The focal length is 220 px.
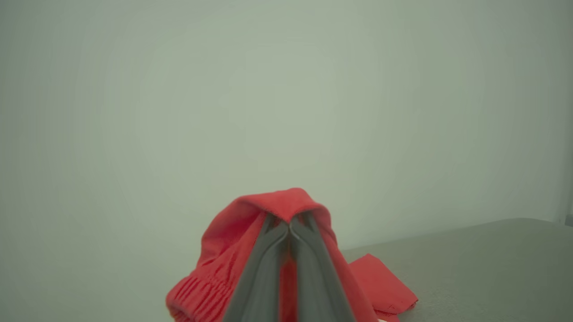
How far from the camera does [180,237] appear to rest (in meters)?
0.750

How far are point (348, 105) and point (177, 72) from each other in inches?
21.96

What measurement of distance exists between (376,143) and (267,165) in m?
0.398

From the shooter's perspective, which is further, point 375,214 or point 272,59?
point 375,214

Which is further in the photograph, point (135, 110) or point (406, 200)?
point (406, 200)

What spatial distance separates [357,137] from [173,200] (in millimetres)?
664

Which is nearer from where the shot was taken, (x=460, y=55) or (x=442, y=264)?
(x=442, y=264)

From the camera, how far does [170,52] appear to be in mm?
660

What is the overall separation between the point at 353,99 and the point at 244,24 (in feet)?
1.375

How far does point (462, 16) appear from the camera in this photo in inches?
28.85

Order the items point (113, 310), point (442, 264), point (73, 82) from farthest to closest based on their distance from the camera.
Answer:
point (113, 310) > point (73, 82) > point (442, 264)

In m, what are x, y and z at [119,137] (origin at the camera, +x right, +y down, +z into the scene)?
(-0.511, -0.122, 0.671)

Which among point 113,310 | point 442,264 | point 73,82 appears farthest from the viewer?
point 113,310

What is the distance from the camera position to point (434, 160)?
82.9 centimetres

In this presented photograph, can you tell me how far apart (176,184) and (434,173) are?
0.941 metres

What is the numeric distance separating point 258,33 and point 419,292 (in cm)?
80.1

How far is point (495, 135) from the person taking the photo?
85.4 cm

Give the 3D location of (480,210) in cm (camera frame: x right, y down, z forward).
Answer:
(82.3, 14.5, 89.2)

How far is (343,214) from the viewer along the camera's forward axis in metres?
0.822

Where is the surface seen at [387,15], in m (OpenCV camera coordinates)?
(0.345, -0.538, 0.714)

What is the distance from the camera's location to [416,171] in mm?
827

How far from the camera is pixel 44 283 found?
68.9cm

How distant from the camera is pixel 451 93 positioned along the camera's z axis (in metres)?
0.790
